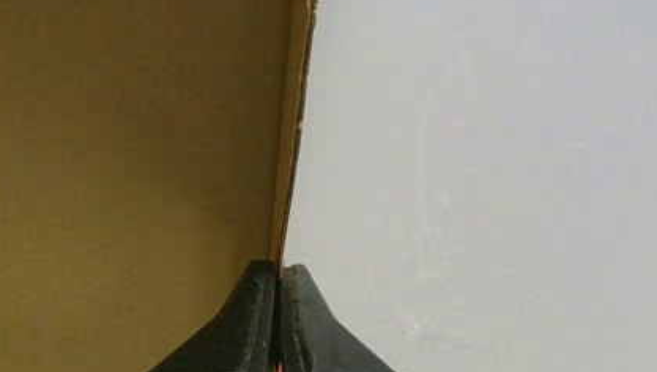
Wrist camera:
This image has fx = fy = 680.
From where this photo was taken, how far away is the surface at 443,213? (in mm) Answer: About 601 millimeters.
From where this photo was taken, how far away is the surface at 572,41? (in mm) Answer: About 582 millimeters.
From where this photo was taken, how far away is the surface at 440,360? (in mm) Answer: About 601 millimeters.
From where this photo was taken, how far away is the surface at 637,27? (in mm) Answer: About 572 millimeters.
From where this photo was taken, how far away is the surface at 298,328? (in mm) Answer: About 105 millimeters.
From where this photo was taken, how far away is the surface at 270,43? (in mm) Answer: About 158 millimeters.
